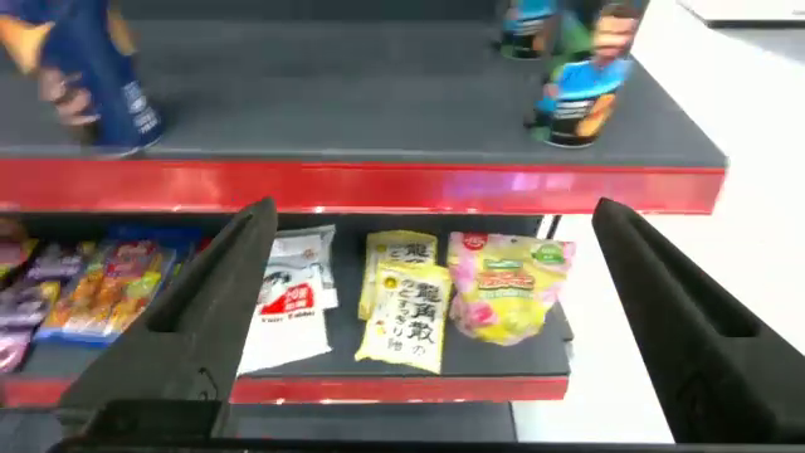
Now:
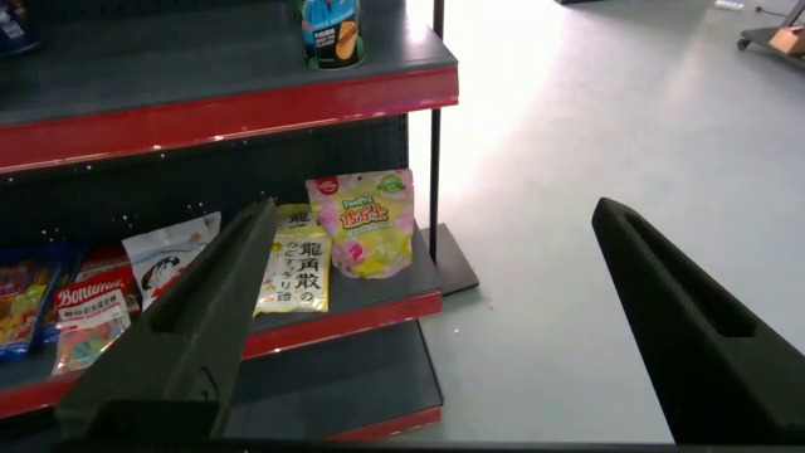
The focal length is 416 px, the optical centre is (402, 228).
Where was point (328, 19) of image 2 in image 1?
[586, 89]
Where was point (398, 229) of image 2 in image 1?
[538, 301]
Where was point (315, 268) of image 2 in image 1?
[430, 318]
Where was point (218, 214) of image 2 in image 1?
[332, 228]
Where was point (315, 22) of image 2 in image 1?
[567, 88]
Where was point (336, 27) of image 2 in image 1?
[592, 99]
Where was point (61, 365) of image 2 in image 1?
hidden
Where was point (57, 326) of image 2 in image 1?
hidden
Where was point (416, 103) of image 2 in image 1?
[663, 207]
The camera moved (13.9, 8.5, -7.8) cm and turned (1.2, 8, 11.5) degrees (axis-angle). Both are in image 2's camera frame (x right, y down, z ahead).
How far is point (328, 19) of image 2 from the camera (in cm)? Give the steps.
Match in image 1: (586, 89)
Lens distortion: small
With the camera's turn undone = (586, 89) rotated by (-1.2, -8, -11.5) degrees = (491, 78)
Shift in x = 491 - 328 = 163 px
Pixels from centre = 491 - 402 = 89 px
Depth = (focal length · move right - pixels from centre · move ahead) / shift = (416 · 13.9 - 89 · (-7.8)) / 163 = (5782.4 - (-694.2)) / 163 = 6476.6 / 163 = 39.7 cm
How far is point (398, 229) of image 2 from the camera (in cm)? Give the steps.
Match in image 1: (538, 301)
Lens distortion: small
With the camera's turn undone = (538, 301) rotated by (-1.2, -8, -11.5) degrees = (489, 285)
Shift in x = 489 - 398 = 91 px
Pixels from centre = 489 - 402 = 87 px
Depth = (focal length · move right - pixels from centre · move ahead) / shift = (416 · 13.9 - 87 · (-7.8)) / 91 = (5782.4 - (-678.6)) / 91 = 6461 / 91 = 71.0 cm
